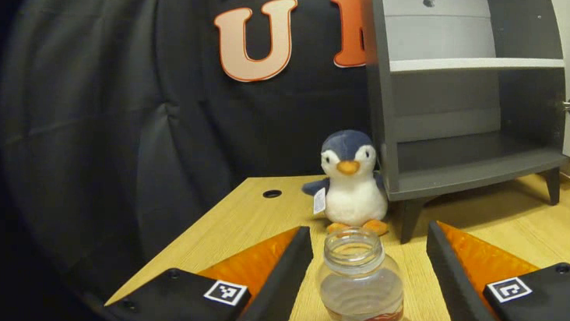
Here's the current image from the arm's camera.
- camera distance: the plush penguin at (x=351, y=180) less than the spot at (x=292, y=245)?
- No
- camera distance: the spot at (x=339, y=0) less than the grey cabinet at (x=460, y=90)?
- No
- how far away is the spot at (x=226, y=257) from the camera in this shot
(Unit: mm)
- 448 millimetres
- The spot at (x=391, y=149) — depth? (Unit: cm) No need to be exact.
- 32 centimetres
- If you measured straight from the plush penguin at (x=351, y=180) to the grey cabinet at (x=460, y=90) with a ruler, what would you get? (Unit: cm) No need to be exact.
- 38 centimetres
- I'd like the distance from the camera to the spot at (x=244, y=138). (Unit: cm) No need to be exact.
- 92 centimetres
